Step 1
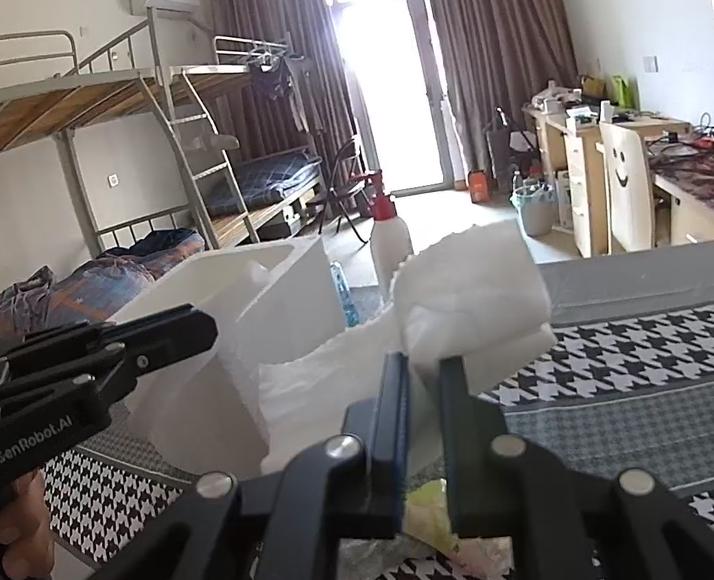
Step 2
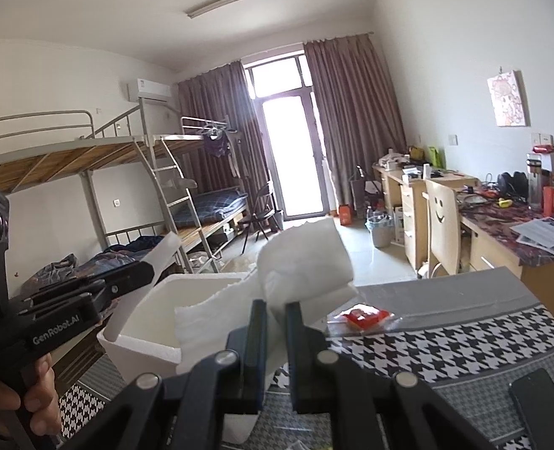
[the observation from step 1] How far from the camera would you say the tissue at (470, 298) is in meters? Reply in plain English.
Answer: The depth at the tissue at (470, 298) is 0.13 m.
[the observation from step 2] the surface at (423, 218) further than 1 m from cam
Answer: yes
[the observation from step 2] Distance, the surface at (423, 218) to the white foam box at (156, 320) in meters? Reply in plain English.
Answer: The distance separating the surface at (423, 218) and the white foam box at (156, 320) is roughly 1.78 m.
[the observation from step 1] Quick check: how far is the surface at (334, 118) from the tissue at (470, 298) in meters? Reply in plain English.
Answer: The Euclidean distance from the surface at (334, 118) to the tissue at (470, 298) measures 3.95 m.
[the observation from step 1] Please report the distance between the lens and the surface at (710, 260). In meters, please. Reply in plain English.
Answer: The surface at (710, 260) sits 0.43 m from the camera.
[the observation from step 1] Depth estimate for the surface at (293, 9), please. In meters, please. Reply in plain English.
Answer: The depth at the surface at (293, 9) is 3.34 m.
